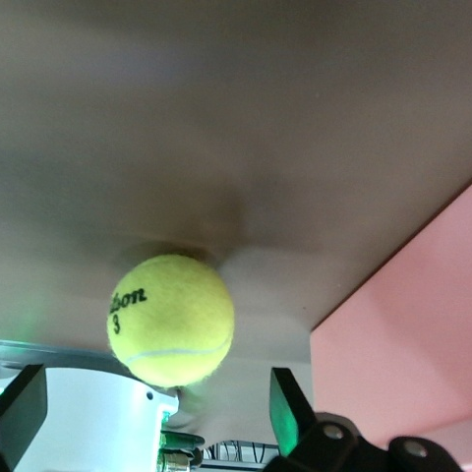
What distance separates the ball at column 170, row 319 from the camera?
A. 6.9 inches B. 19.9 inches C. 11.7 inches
A
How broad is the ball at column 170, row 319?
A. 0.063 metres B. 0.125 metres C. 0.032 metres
A
